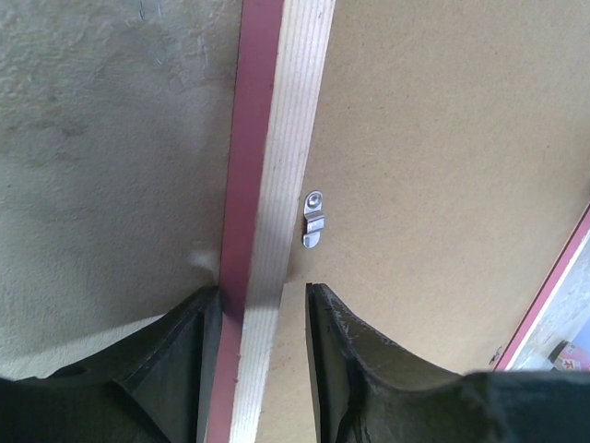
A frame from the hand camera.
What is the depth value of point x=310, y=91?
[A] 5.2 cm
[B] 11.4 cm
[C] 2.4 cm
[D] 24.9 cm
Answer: [B] 11.4 cm
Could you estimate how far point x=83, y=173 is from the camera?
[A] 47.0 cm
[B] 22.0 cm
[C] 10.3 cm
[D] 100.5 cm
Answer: [C] 10.3 cm
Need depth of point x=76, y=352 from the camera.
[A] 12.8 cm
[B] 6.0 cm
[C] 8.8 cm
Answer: [A] 12.8 cm
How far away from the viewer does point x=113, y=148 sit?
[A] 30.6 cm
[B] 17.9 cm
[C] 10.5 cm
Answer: [C] 10.5 cm
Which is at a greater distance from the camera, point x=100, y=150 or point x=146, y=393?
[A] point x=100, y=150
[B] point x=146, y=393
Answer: [A] point x=100, y=150
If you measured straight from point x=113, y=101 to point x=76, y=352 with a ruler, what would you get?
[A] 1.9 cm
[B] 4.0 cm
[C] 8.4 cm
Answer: [C] 8.4 cm
